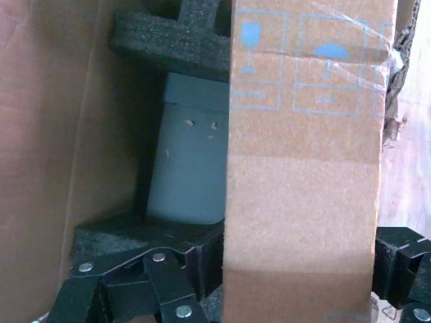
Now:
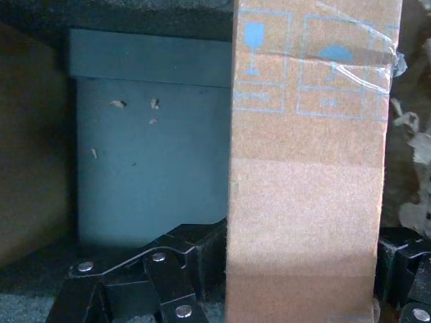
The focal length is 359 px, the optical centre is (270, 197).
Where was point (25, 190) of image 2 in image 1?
[117, 172]
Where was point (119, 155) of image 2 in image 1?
[184, 157]
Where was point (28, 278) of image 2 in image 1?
[117, 229]
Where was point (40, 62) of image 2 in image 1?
[141, 88]
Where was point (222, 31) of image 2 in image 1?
hidden
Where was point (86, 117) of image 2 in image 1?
[167, 129]
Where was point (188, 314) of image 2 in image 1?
on the gripper
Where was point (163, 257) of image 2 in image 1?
on the gripper
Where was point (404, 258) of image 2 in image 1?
on the gripper
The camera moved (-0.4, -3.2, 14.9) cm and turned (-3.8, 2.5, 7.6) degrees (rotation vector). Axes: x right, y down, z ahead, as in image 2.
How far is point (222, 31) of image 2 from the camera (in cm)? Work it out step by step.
In image 1: hidden, so can't triangulate
Depth by eye ~ 28.8 cm
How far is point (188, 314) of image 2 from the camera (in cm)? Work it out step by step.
In image 1: it moves with the camera, so can't triangulate
Depth by eye ~ 8.6 cm
